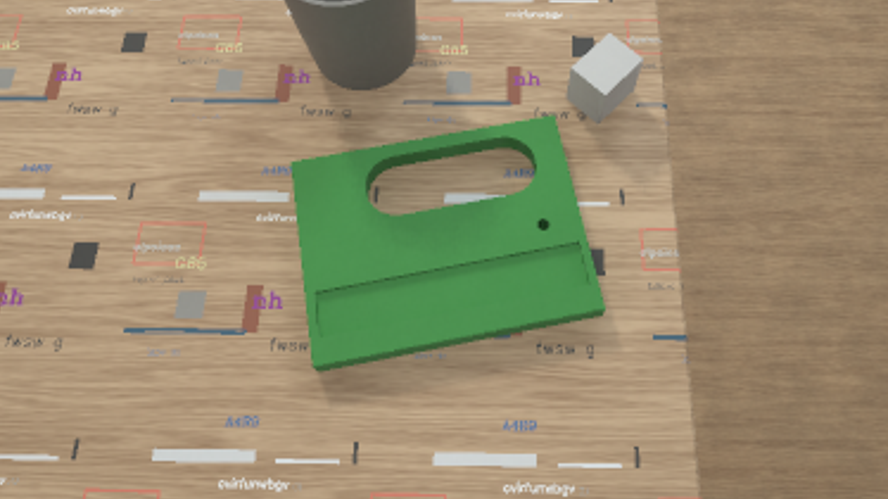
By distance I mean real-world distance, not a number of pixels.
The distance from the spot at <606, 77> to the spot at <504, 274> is 0.134 m.
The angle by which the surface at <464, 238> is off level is 0 degrees.
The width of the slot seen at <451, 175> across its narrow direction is 0.039 m.
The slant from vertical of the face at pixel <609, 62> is 90 degrees.
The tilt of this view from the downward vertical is 20 degrees.
